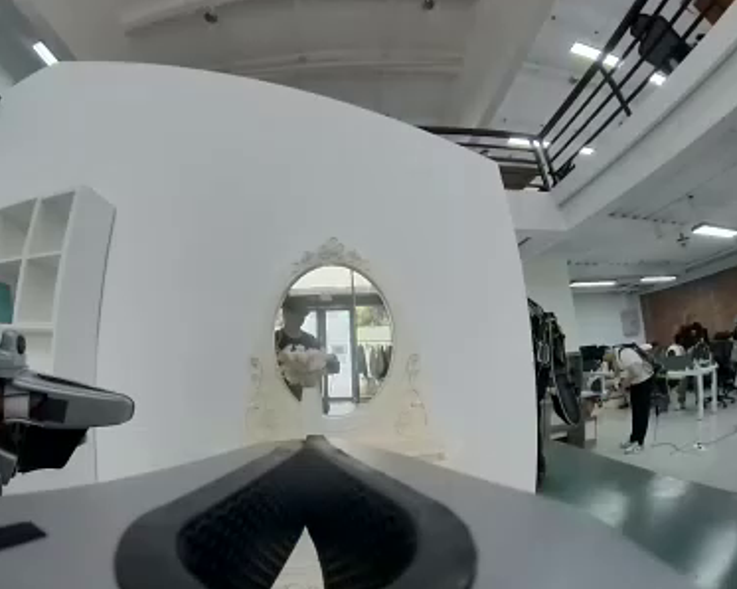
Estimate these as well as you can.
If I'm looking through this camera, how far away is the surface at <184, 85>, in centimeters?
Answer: Roughly 128.5 centimeters.
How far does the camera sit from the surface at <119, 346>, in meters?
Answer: About 0.980 meters.
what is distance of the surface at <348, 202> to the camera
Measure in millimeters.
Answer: Its depth is about 1226 millimeters.
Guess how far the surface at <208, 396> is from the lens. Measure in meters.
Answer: I'd estimate 0.997 meters.
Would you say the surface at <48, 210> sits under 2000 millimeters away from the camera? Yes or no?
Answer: Yes
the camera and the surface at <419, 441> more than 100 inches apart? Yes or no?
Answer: No
